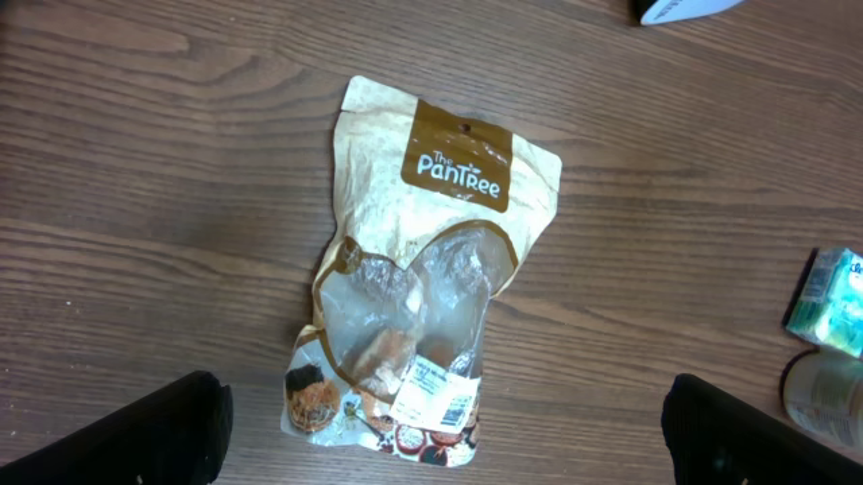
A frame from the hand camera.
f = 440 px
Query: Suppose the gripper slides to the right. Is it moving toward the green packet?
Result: yes
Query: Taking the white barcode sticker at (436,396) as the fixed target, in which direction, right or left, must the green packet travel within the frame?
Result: left
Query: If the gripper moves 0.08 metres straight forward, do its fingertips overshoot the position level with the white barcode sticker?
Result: no
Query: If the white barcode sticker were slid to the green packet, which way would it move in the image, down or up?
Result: up
